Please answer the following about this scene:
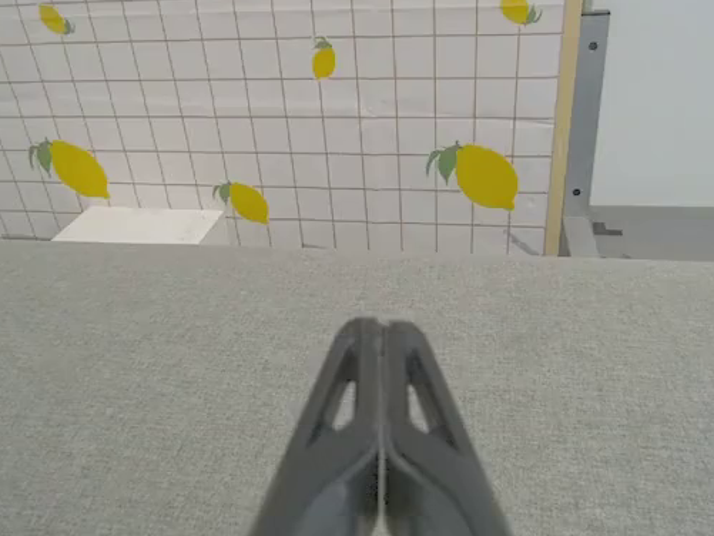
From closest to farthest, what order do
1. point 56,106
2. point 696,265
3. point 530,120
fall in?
point 696,265 < point 530,120 < point 56,106

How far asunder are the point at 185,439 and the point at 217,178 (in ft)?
2.429

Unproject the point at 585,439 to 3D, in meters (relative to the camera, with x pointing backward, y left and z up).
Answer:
(-0.286, -0.093, -0.070)

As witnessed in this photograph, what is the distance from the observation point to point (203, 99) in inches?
37.06

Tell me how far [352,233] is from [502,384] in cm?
69.3

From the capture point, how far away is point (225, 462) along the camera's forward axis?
0.943ft

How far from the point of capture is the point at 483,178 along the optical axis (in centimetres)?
92.3

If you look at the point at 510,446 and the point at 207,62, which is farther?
the point at 207,62

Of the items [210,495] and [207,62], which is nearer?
[210,495]

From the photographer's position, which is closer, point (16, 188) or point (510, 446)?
point (510, 446)

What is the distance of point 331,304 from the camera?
0.391m

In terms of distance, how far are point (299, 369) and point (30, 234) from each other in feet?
3.054

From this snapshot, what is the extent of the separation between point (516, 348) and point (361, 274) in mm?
115

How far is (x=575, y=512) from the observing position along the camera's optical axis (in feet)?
0.838

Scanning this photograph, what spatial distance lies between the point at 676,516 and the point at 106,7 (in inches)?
34.91

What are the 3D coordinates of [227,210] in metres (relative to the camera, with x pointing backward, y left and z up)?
(-1.025, 0.186, 0.083)

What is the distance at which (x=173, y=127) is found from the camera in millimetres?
973

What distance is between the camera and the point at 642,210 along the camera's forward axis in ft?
3.595

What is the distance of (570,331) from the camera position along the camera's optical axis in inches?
14.02

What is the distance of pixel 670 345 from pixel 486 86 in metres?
0.578

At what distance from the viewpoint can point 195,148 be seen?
0.983m

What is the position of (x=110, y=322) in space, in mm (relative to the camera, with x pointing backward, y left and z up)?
(-387, 134, -30)

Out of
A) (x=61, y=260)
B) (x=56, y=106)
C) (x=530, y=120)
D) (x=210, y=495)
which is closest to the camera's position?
(x=210, y=495)
